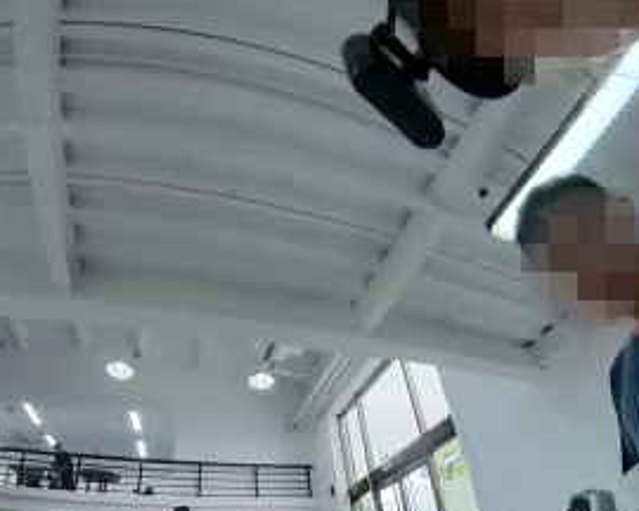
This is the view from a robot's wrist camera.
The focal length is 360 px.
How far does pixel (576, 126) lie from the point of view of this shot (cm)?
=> About 143.7 cm from the camera.
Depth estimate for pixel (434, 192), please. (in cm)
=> I'd estimate 194.0 cm.
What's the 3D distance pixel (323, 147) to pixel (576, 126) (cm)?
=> approx 111.6 cm
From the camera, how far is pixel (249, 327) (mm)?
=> It's roughly 2140 mm from the lens.
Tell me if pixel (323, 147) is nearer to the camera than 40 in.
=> no
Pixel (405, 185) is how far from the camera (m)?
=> Around 1.968 m.
